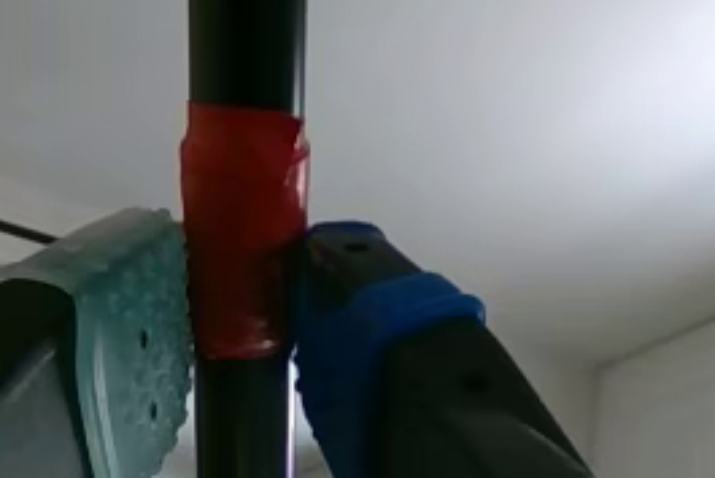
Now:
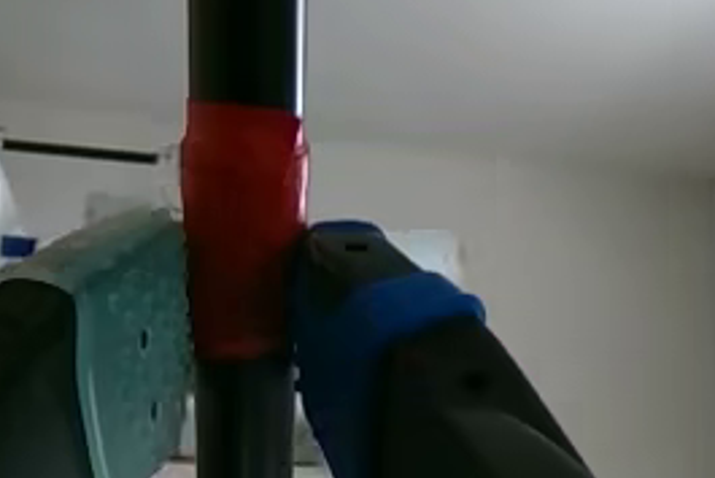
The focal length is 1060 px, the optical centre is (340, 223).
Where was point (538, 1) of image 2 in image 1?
[478, 169]
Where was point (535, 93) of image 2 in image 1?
[454, 252]
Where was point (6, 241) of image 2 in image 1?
out of view
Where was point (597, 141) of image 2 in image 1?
[502, 309]
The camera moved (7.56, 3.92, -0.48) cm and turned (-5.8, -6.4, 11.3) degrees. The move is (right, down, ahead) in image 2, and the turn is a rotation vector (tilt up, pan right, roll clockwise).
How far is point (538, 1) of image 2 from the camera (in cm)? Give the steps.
Match in image 1: (478, 169)
Lens distortion: small
Without the rotation = (478, 169) rotated by (5.8, 6.4, -11.3) degrees = (578, 20)
Parallax in x = 578 − 538 = 40 px
Pixels from centre = 578 − 340 = 238 px
Depth = (focal length × move right − pixels from centre × move ahead) ÷ parallax = (1060 × 7.56 − 238 × (-0.48)) ÷ 40 = (8013.6 − (-114.24)) ÷ 40 = 8127.84 ÷ 40 = 203.2 cm
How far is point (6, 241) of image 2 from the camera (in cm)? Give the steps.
Match in image 1: out of view, so can't triangulate
Estimated depth ≈ 248.5 cm
